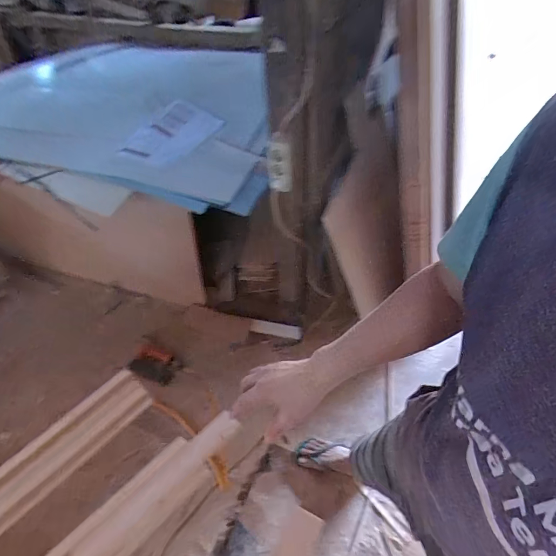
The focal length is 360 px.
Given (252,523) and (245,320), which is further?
(245,320)

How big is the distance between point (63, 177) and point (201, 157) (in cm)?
54.1

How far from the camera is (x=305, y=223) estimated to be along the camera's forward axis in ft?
4.30

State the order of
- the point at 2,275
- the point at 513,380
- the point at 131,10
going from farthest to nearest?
1. the point at 2,275
2. the point at 131,10
3. the point at 513,380

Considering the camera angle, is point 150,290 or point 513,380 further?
point 150,290

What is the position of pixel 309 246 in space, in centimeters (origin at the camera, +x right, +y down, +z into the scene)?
(12.4, -12.6, 144.4)

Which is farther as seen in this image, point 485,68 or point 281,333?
point 281,333

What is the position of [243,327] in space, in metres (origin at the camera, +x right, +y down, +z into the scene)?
(-0.174, 0.253, 1.836)

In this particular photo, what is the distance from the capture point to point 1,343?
6.114 ft

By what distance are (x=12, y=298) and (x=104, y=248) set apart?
704 millimetres

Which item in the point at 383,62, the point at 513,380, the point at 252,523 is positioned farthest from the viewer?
the point at 383,62

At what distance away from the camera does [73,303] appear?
2.05m

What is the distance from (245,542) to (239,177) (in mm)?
1277

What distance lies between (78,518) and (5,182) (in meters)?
1.39

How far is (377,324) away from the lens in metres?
0.50

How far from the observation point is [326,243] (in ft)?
4.79

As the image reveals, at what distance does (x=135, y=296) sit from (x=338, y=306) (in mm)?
1131

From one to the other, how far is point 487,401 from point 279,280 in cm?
141.2

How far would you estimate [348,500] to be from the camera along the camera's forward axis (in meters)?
1.22

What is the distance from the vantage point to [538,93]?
1.49 m

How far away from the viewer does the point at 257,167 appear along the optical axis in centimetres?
140.6

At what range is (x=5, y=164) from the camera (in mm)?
1441

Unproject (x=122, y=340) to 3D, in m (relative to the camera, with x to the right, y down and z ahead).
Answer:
(-0.910, 0.365, 2.114)
